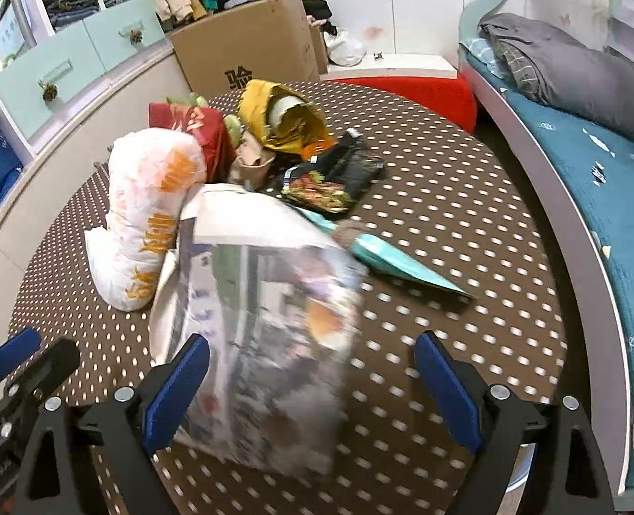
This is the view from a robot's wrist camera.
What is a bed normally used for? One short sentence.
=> A bed is used for sleeping or resting.
Measure the teal sheet near x=402, y=264 to the yellow wrapper near x=274, y=108, straight line.
=> 0.131 m
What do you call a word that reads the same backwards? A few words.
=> A palindrome
In this picture, how far from the camera is the red packet near x=205, y=127?
=> 0.159 m
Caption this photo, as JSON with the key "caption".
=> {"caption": "Bags and packets on a round, dotted brown table beside a bed"}
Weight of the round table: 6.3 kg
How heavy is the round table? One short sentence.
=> The round table weighs 6.3 kg.
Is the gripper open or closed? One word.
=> Open
